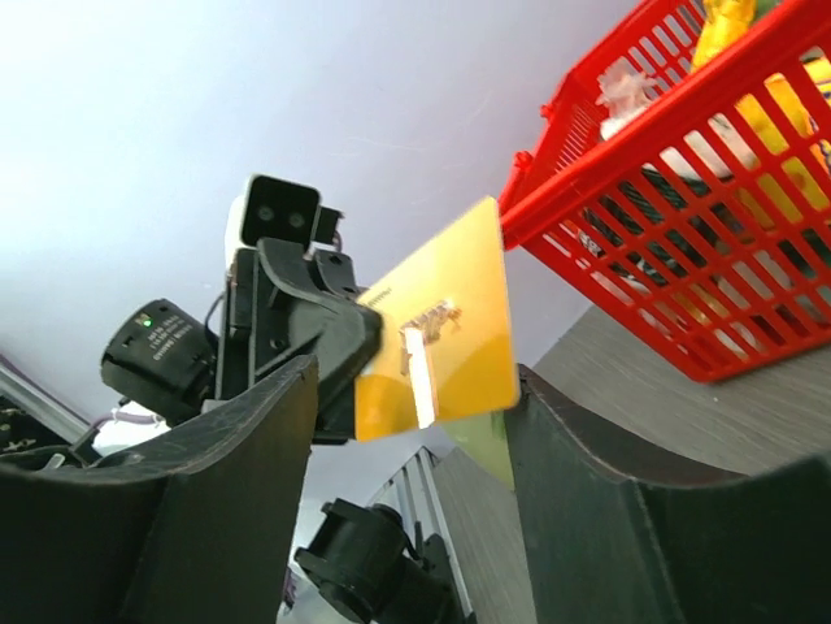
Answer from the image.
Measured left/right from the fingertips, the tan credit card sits 1.0 cm right.
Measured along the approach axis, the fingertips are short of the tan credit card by 1.7 cm.
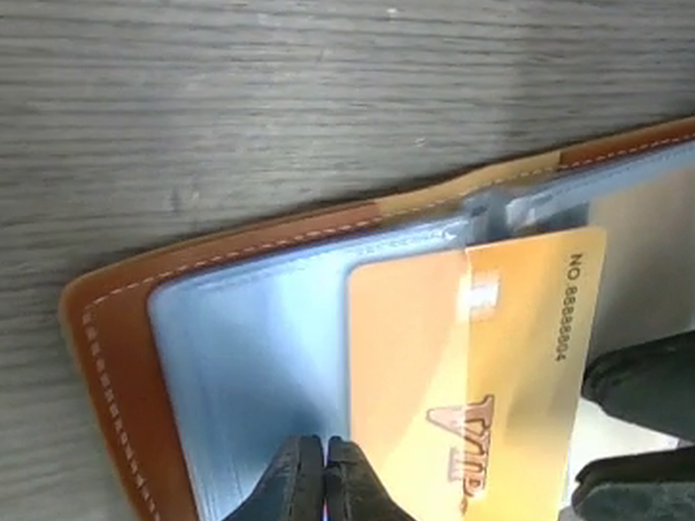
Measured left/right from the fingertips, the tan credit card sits 2.9 cm right.
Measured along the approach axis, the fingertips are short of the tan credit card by 1.8 cm.
